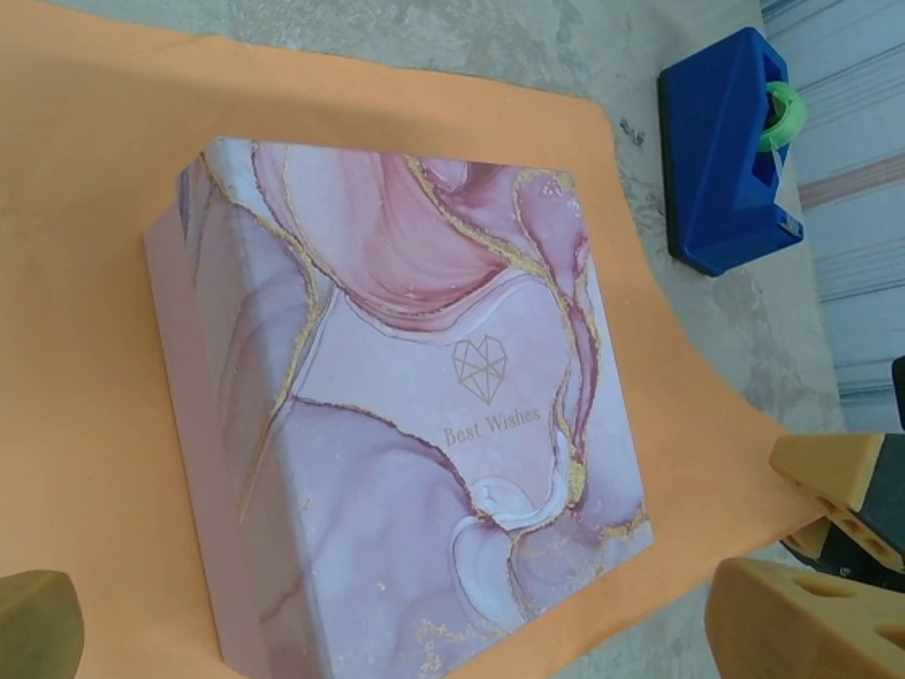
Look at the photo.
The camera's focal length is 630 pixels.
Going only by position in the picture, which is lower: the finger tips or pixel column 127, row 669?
pixel column 127, row 669
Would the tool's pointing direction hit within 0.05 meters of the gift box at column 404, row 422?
yep
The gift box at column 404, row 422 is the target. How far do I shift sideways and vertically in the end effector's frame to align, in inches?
right by 0.2 inches; down by 0.8 inches
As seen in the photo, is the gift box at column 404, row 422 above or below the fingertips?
above
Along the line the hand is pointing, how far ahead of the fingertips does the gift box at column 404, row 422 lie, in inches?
~3.2 inches
